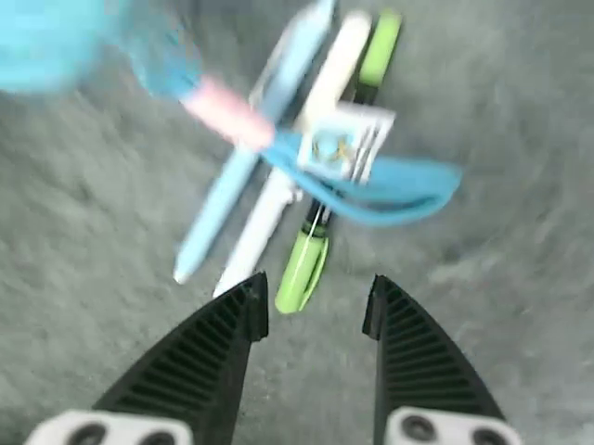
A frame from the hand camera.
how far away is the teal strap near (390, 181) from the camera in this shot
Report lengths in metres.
0.176 metres
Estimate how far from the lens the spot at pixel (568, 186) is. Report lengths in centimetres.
19.6 centimetres
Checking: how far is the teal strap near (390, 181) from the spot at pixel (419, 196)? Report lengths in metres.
0.015 metres
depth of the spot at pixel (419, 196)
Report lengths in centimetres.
17.9 centimetres
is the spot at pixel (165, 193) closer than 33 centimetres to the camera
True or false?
true
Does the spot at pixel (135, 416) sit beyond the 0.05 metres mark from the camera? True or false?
true
